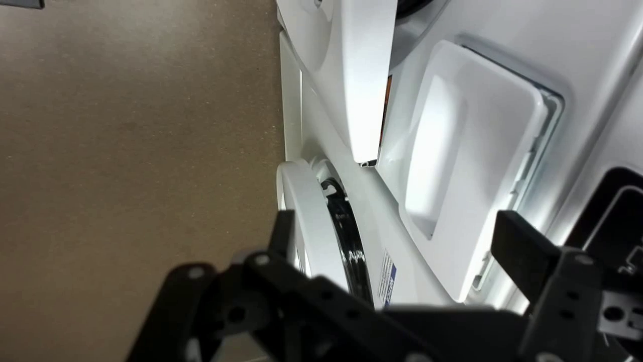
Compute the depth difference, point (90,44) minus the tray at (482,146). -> The extra depth of point (90,44) over the tray at (482,146) is 66.3 centimetres.
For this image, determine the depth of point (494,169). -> The distance between the lens and point (494,169) is 17.5 centimetres.
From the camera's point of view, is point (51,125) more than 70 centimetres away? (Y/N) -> Y
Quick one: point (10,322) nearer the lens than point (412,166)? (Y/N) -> N
